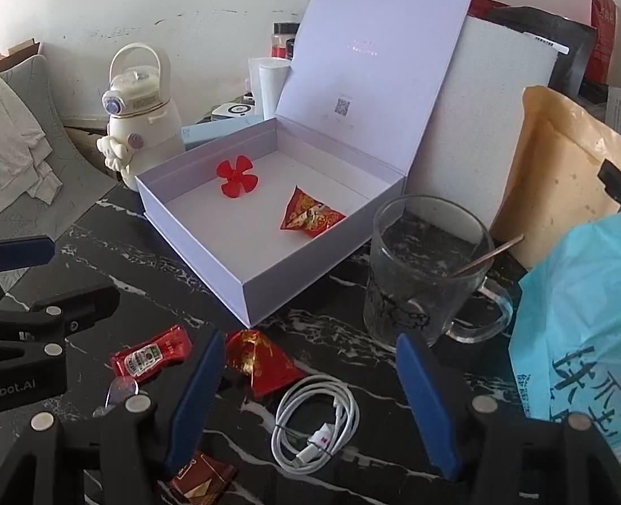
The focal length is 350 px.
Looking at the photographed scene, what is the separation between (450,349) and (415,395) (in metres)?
0.215

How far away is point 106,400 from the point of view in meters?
0.233

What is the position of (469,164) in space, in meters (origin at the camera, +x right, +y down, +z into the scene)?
(0.171, -0.093, 0.337)

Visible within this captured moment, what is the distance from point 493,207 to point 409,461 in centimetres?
27.1

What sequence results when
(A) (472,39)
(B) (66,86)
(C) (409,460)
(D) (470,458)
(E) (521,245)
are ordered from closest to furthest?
(D) (470,458)
(C) (409,460)
(A) (472,39)
(E) (521,245)
(B) (66,86)

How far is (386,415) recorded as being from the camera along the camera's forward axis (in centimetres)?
24.4

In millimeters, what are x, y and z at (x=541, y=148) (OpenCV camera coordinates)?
(226, -100, 275)

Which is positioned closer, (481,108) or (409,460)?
(409,460)

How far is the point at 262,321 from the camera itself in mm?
304

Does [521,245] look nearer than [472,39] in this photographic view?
No

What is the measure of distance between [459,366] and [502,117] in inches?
9.75

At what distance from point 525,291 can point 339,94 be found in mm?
313

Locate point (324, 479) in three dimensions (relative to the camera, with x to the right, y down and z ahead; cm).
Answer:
(1.0, 16.1, 20.8)

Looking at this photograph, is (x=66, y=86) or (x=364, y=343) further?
(x=66, y=86)

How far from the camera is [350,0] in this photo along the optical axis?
14.13 inches

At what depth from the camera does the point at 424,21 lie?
308 mm

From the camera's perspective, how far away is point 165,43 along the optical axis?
655 mm

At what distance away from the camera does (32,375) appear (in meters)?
0.088

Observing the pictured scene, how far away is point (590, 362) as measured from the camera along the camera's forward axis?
0.147m

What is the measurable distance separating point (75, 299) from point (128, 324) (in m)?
0.182

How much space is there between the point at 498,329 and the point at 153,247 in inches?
13.89

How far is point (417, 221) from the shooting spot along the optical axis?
265 millimetres

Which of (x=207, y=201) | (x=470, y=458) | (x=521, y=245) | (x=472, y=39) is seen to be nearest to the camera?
(x=470, y=458)
